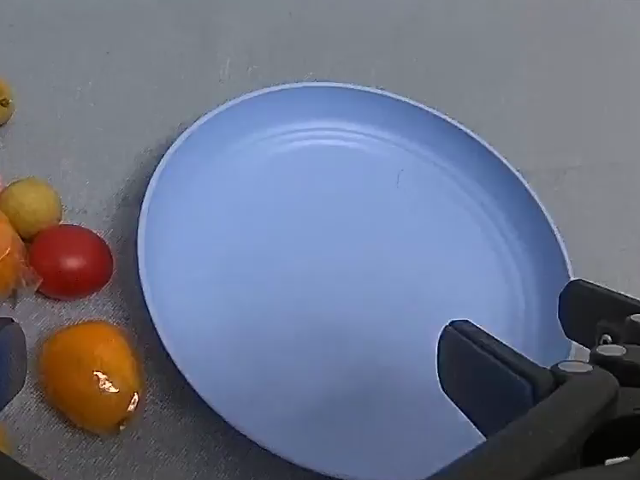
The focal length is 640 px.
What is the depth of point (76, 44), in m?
0.345
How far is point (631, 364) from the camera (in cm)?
10.8
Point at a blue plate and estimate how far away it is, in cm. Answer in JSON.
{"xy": [317, 227], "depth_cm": 29.2}
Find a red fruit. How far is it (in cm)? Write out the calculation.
Pixel: (70, 262)
Edge pixels: (36, 272), (108, 248)
Apparent size = sqrt((108 - 36)**2 + (272 - 248)**2) = 76 px
Real size ~ 3.1 cm
Distance = focal length * real size / apparent size = 640 * 3.1 / 76 = 26.1 cm
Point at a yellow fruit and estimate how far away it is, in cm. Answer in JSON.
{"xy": [32, 204], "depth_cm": 25.6}
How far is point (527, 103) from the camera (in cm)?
38.4
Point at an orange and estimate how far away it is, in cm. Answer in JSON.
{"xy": [89, 366], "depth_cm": 20.8}
